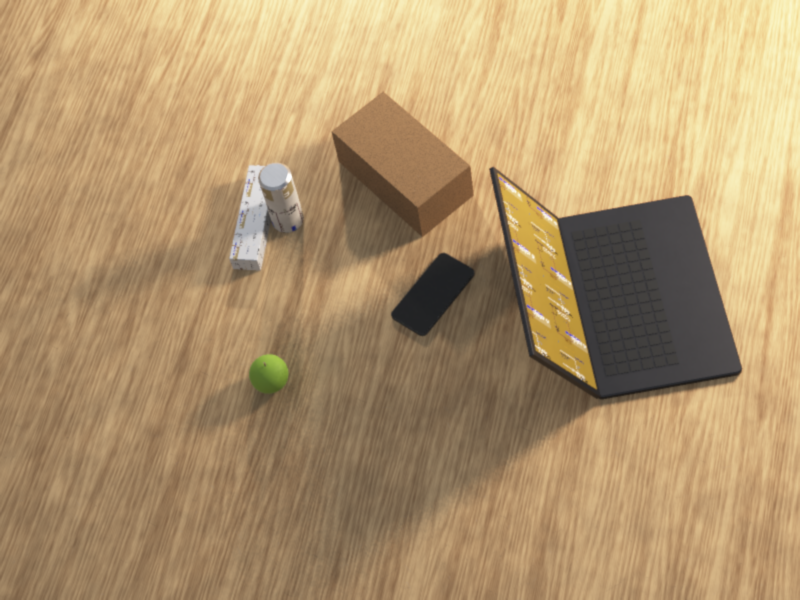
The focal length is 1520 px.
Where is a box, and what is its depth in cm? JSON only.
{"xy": [251, 225], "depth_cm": 247.6}
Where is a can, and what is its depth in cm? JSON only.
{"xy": [281, 197], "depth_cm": 240.7}
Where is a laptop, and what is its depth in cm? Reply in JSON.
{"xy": [617, 293], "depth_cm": 236.5}
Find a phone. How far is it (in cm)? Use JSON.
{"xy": [432, 294], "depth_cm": 240.4}
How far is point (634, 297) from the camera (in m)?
2.358
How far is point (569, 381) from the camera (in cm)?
222.1
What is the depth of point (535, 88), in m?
2.594
